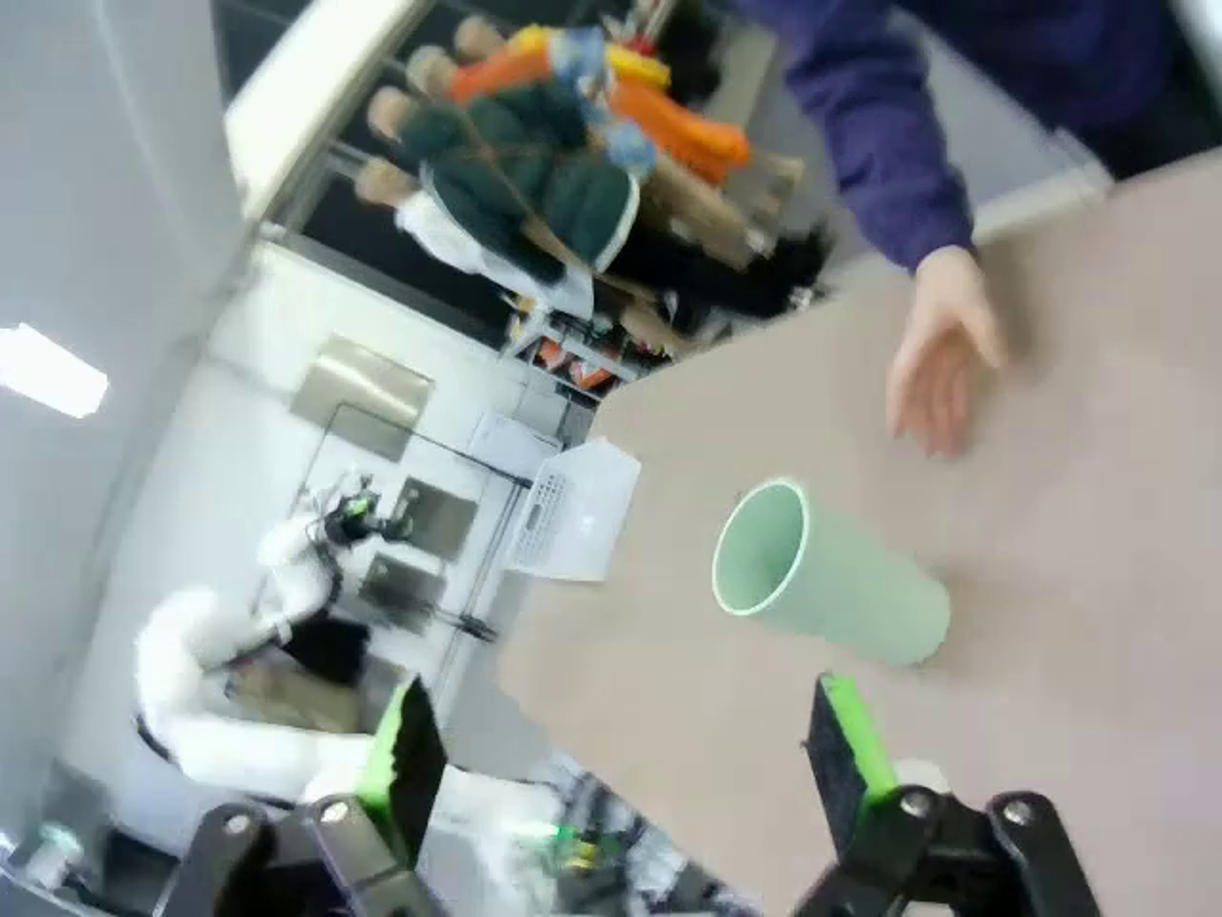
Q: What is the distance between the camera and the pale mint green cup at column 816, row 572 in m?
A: About 0.373 m.
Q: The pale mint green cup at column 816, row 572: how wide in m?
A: About 0.070 m.
